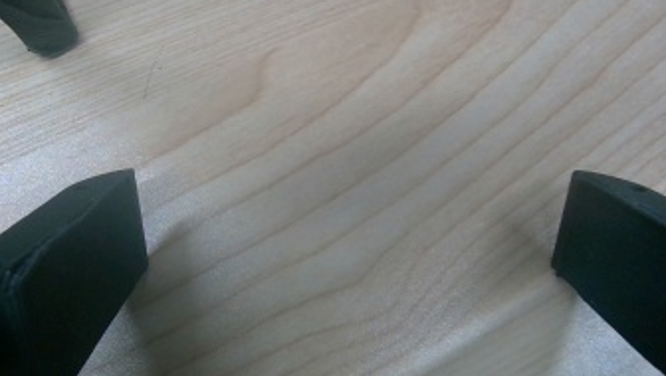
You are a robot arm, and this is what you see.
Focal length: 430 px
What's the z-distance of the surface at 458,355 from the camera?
0.127 m.
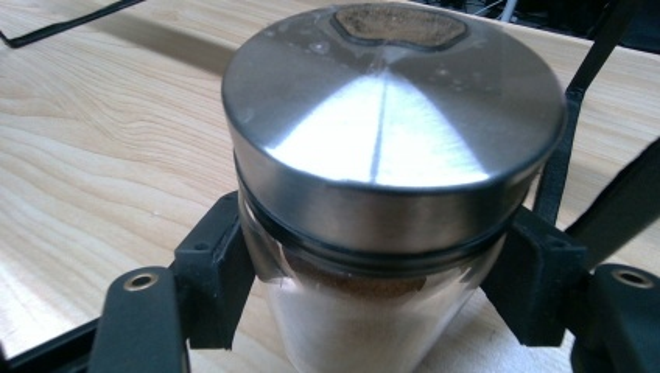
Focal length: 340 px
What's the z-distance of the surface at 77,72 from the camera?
0.293 m.
